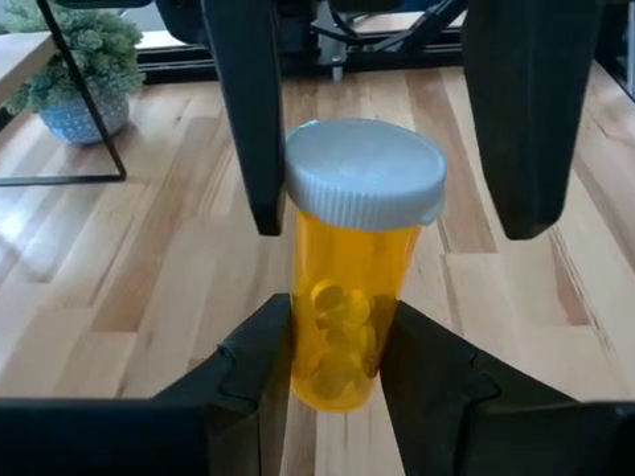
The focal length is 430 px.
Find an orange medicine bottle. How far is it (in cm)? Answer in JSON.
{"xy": [365, 167], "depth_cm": 7.1}
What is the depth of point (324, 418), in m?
0.254
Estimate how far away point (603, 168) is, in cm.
37.8
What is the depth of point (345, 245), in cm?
7.4
